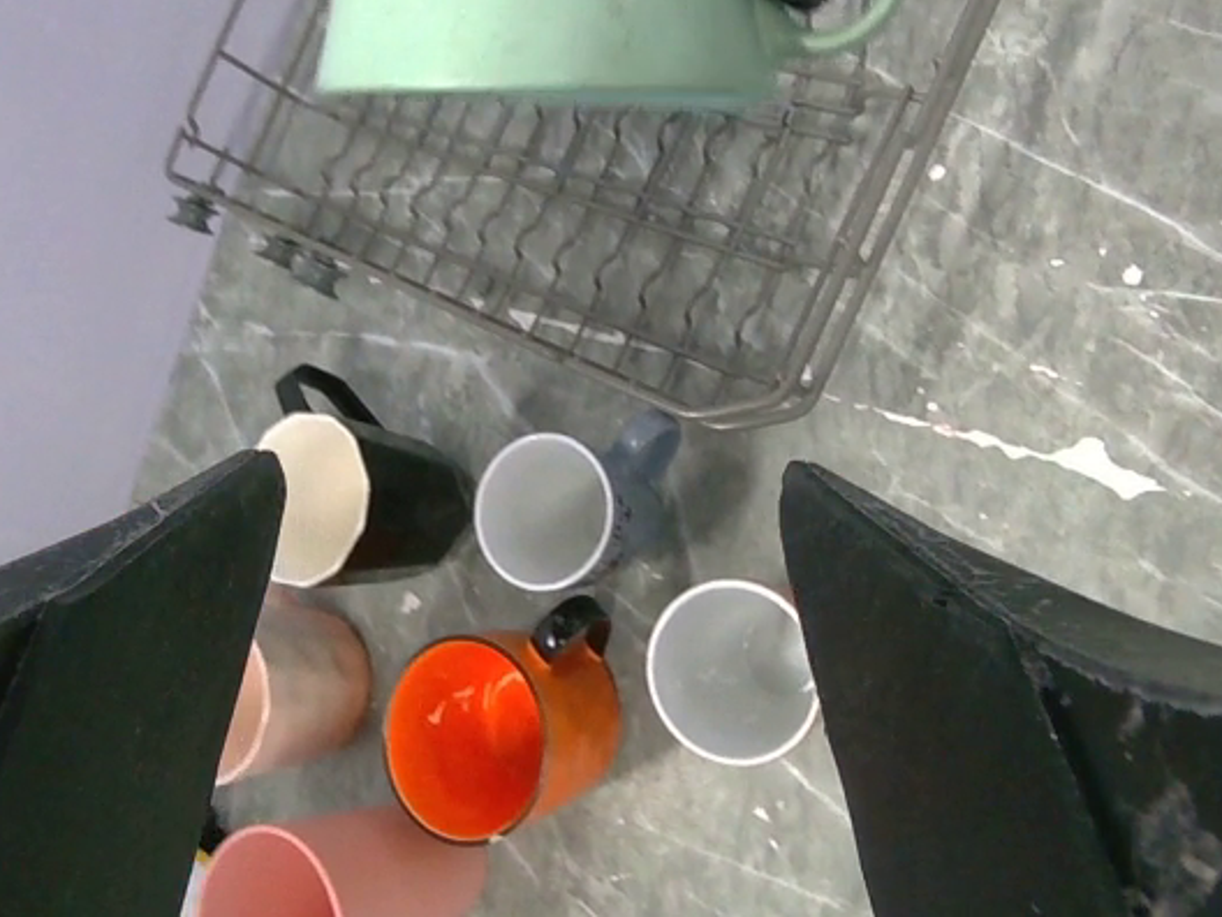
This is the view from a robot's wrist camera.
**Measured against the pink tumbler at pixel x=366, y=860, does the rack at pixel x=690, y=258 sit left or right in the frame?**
right

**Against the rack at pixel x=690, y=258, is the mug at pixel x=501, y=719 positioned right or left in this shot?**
left

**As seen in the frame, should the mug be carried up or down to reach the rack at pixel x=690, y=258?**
up

